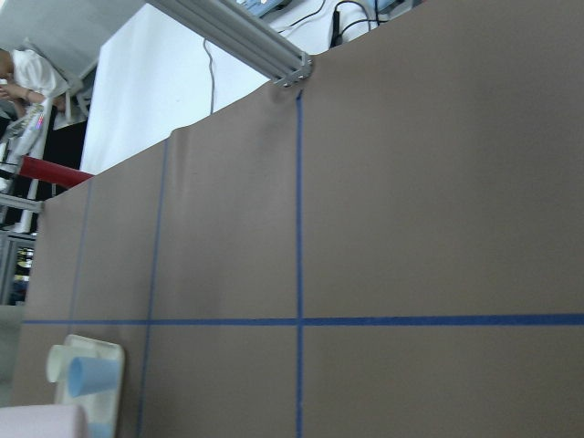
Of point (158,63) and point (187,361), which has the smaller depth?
It looks like point (187,361) is nearer.

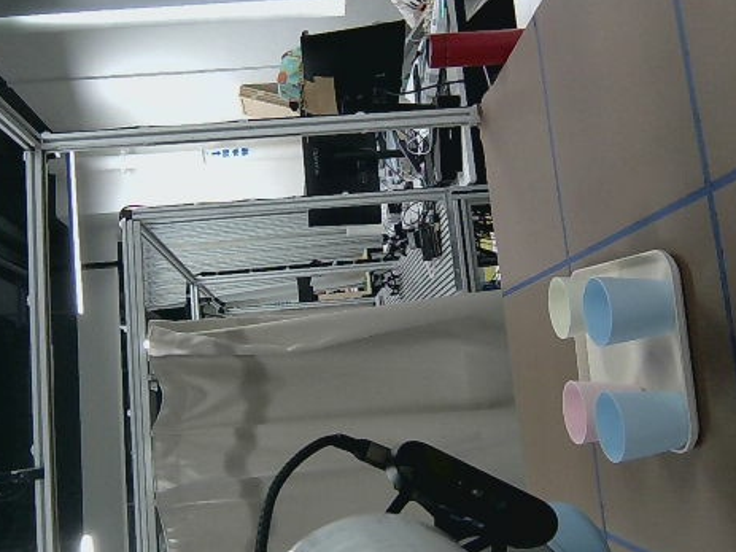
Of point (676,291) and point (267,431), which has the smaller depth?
It looks like point (676,291) is nearer.

